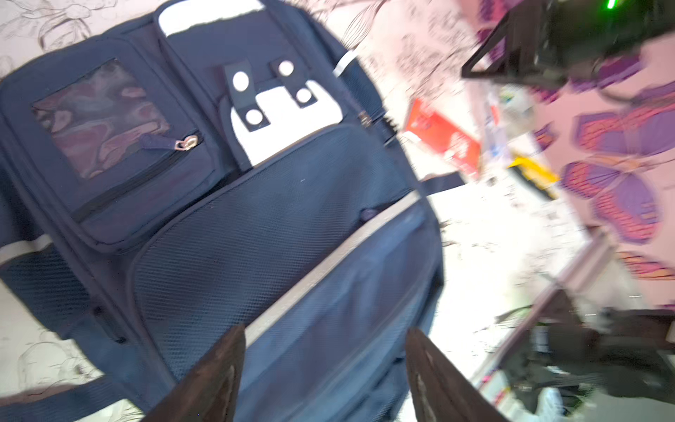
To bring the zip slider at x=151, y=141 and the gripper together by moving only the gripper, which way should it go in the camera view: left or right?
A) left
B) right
A)
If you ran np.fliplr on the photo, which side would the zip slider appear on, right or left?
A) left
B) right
B)
